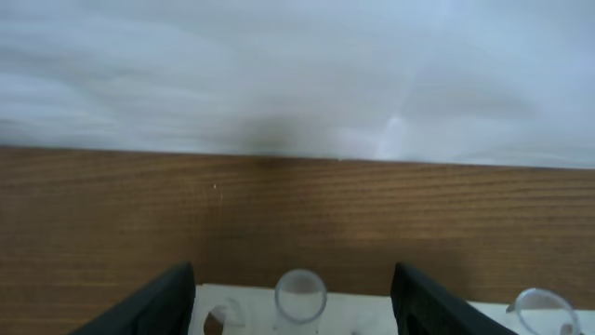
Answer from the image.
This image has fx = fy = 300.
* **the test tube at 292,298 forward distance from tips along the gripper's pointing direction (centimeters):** 2
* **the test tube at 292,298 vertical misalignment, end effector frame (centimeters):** 4 down
